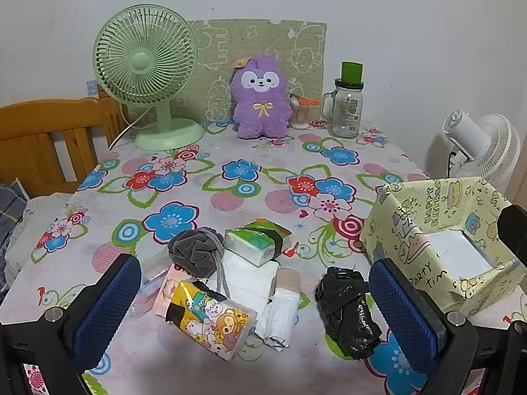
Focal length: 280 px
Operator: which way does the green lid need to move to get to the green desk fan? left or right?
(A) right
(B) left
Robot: B
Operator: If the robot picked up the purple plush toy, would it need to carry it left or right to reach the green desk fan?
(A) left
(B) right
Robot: A
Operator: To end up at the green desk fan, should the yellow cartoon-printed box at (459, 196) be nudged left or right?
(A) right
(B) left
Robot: B
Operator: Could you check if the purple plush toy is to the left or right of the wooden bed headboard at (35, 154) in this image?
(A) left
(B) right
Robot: B
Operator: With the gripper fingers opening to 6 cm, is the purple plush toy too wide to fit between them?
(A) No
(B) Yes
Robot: B
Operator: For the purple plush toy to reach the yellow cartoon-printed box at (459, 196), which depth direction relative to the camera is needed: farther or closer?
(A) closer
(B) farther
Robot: A
